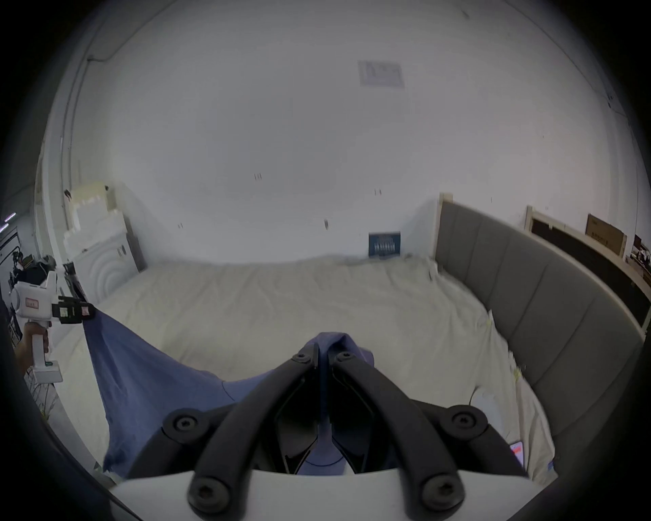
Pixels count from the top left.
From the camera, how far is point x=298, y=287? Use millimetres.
780 millimetres, roughly.
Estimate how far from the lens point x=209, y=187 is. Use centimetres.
93.8 centimetres.
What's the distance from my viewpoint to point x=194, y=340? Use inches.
Maybe 19.8 inches.
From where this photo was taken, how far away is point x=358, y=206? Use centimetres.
Point x=358, y=206 sits about 95.0 centimetres away.
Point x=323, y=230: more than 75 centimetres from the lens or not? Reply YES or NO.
YES.
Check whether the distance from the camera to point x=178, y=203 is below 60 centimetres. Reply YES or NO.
NO.
